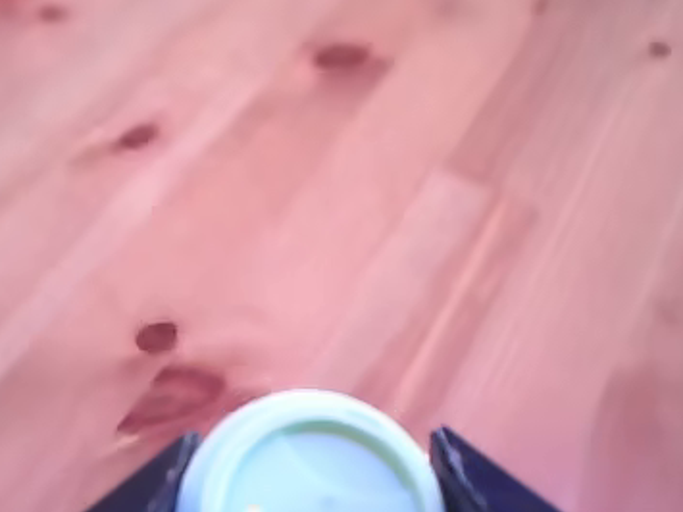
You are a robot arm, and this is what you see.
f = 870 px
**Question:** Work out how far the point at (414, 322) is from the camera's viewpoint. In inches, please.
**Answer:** 12.9

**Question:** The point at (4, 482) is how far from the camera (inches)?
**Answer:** 10.9

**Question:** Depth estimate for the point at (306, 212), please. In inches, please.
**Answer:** 14.1

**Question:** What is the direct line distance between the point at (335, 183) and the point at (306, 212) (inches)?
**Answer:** 0.8

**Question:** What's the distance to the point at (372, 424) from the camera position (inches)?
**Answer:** 4.4

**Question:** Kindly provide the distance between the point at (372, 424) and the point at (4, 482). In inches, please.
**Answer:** 8.1

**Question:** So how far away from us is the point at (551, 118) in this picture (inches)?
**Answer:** 15.8

